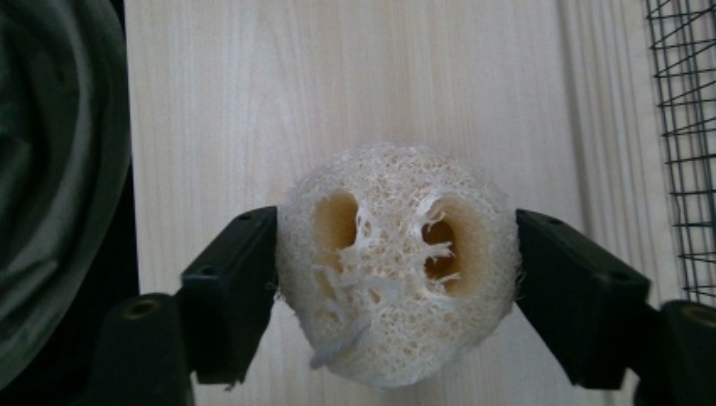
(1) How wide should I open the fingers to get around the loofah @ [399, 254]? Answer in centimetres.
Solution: 5.8 cm
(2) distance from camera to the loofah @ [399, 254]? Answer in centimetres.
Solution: 8.2 cm
